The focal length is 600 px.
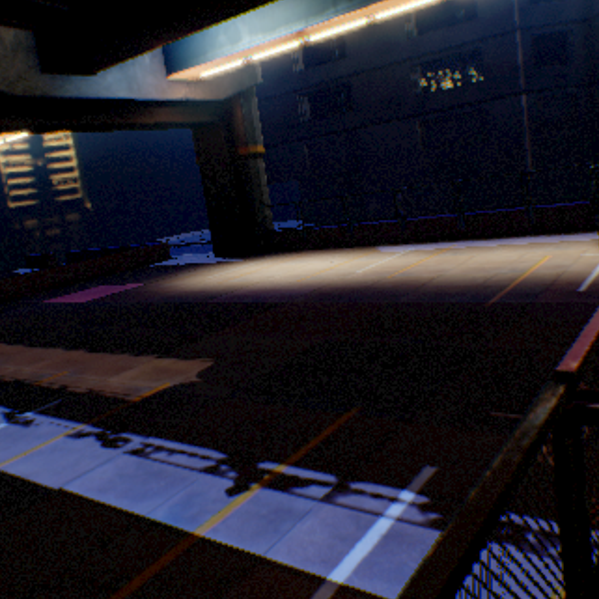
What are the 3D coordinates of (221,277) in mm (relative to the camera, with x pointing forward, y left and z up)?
(22163, 3037, 845)

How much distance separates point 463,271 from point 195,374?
8.85 metres

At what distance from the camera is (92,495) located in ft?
21.7

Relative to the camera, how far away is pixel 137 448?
7.73 m

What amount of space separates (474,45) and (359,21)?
14.7 m

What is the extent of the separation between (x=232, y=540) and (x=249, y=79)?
2377 cm

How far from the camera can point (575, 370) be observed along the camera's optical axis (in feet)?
8.34

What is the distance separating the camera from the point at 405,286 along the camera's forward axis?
15.6 meters

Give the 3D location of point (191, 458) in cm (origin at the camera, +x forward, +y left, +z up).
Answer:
(726, 135, -193)

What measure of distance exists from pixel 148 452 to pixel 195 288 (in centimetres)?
1317

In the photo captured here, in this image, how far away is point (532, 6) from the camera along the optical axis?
2957 cm

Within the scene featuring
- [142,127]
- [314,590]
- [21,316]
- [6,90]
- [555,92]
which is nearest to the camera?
[314,590]

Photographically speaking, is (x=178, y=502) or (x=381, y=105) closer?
(x=178, y=502)

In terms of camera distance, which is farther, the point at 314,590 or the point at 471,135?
the point at 471,135

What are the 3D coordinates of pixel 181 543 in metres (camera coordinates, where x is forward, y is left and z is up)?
(5.51, 1.11, -2.25)

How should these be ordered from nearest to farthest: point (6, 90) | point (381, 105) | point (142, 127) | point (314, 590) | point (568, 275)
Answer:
point (314, 590) < point (568, 275) < point (6, 90) < point (142, 127) < point (381, 105)

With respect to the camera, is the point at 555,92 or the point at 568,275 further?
the point at 555,92

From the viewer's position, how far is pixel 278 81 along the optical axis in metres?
37.4

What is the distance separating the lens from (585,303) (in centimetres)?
1175

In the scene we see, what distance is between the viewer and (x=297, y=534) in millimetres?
5459

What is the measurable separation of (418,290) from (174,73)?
13.1m

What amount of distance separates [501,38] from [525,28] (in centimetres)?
113

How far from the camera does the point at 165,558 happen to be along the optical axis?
17.4 feet
